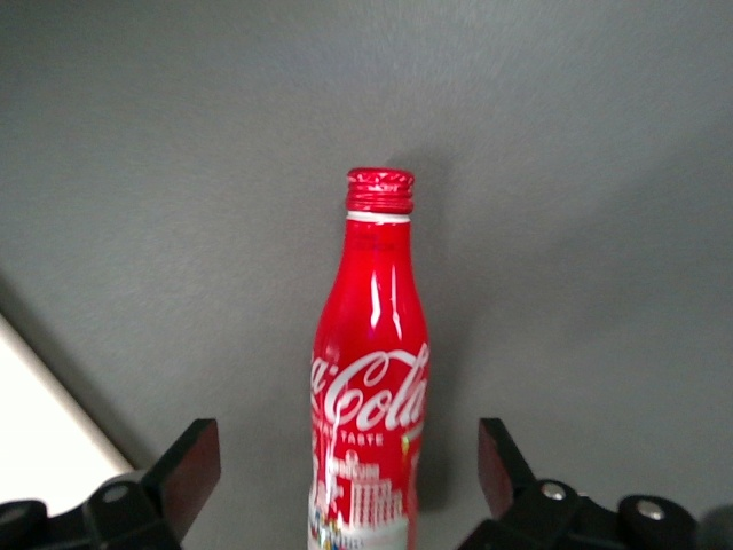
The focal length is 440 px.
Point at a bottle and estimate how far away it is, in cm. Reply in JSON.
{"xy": [370, 358], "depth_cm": 15.4}
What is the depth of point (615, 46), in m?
0.19
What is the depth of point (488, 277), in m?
0.20
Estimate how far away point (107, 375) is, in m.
0.23
